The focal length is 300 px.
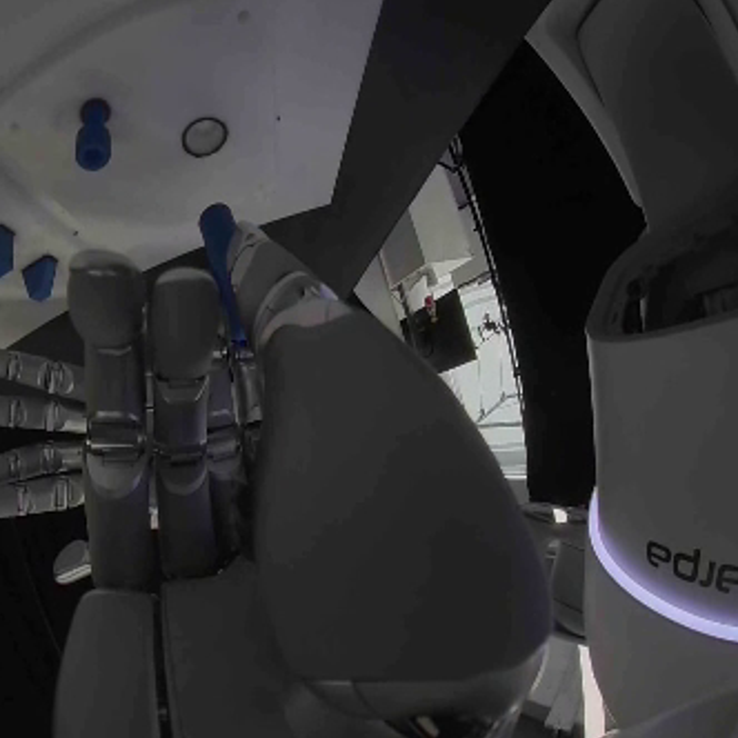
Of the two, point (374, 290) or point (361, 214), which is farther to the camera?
point (374, 290)

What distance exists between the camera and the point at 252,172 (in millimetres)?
154

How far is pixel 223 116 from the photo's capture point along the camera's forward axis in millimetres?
107

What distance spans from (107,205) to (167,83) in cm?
7.1

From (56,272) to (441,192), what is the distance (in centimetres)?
182.7

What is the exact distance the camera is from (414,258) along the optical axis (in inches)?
62.53

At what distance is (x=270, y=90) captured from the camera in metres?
0.108

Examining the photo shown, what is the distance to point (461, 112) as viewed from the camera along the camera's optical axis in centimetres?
18.6

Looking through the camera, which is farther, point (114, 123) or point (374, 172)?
point (374, 172)

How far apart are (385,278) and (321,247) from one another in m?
1.452

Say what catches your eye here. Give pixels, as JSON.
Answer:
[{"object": "small slender blue peg", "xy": [221, 261]}]

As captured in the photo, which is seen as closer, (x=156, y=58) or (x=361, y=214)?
(x=156, y=58)

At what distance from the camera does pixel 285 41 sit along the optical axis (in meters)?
0.090

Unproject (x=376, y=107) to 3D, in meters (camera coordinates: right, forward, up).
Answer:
(0.009, 0.154, 0.123)

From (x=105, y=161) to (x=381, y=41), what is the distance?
12.6 centimetres

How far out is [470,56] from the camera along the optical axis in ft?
0.450

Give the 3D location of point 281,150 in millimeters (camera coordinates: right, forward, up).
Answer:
(-47, 149, 101)

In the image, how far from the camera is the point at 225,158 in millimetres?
131
